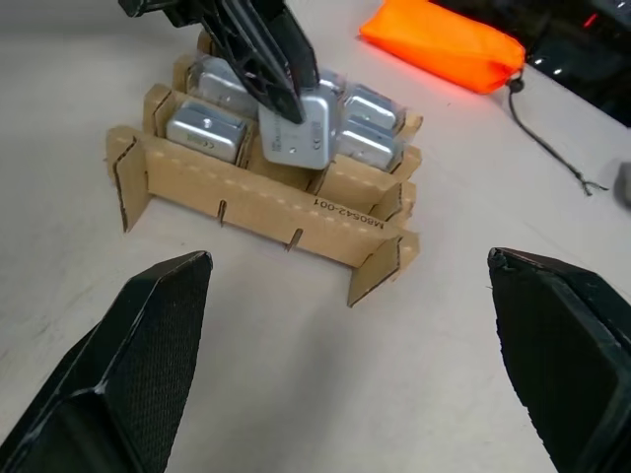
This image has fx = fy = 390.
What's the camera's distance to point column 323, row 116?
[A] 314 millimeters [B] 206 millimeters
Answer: B
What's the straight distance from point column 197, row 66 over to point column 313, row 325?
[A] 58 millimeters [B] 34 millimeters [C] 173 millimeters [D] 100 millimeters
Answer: C
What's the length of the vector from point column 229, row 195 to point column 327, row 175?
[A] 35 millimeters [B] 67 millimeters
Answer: B
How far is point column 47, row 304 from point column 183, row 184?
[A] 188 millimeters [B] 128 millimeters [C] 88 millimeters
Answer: C
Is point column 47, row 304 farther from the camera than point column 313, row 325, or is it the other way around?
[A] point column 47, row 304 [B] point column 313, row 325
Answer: B
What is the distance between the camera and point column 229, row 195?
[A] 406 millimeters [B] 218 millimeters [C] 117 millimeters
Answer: B
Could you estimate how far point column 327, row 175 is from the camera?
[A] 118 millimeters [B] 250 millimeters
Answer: B
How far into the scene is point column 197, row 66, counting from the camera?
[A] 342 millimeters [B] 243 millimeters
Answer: B
